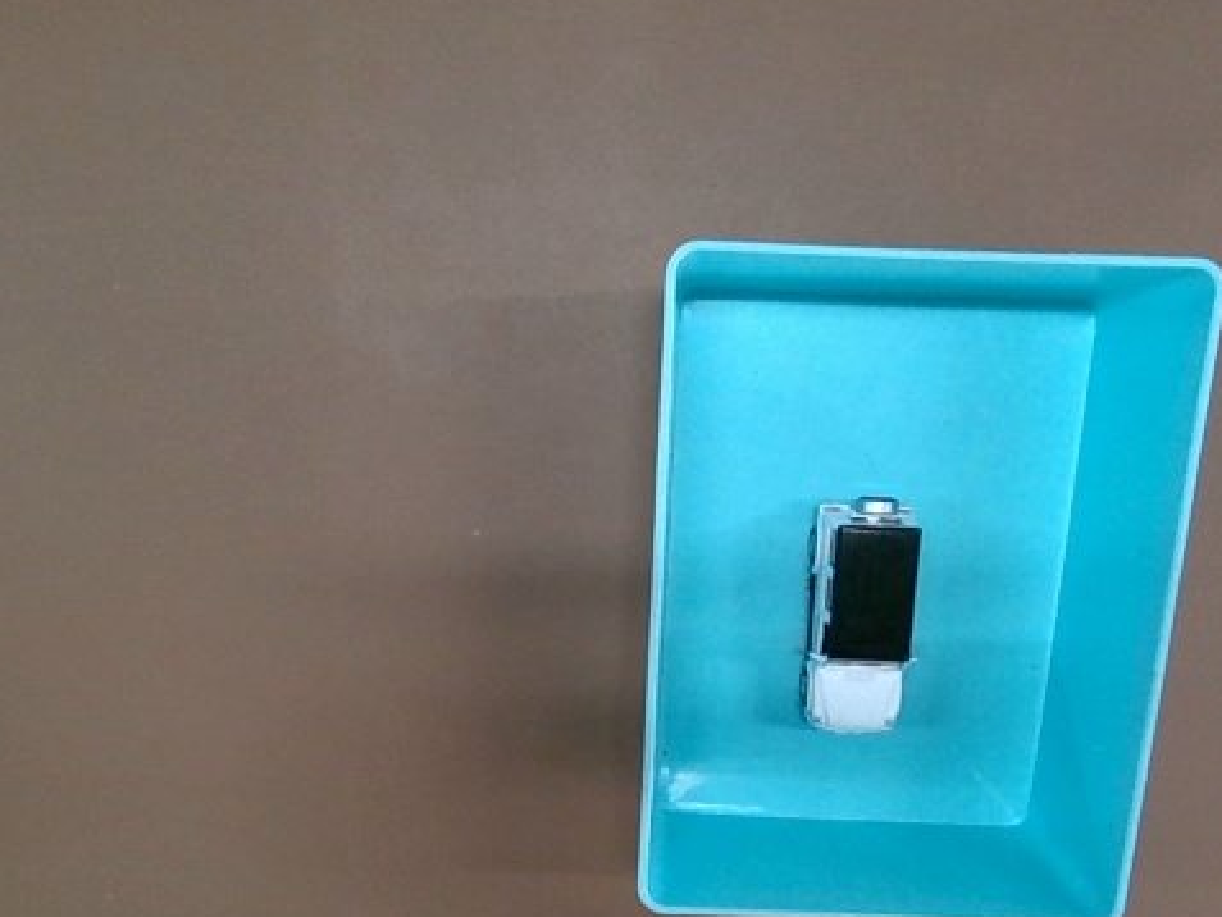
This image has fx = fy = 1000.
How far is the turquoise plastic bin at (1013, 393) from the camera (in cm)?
49.2
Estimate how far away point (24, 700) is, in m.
0.592
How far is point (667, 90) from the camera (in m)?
0.503
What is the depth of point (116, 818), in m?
0.606
